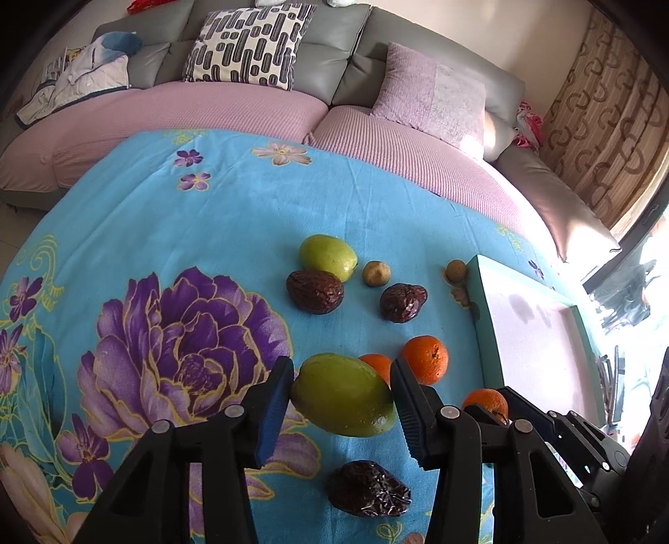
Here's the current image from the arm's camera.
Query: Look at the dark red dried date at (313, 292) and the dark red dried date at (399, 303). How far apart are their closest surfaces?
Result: About 3.5 centimeters
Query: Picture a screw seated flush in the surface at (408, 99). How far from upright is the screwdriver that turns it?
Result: About 52°
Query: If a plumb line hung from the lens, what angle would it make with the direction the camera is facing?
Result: About 43°
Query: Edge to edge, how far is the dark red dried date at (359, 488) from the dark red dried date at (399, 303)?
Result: About 11.1 centimeters
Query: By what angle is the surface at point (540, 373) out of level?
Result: About 2°
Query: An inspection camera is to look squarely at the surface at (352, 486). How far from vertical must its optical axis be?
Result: About 31°
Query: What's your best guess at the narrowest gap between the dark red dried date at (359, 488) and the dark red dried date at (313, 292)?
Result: About 10.3 centimeters
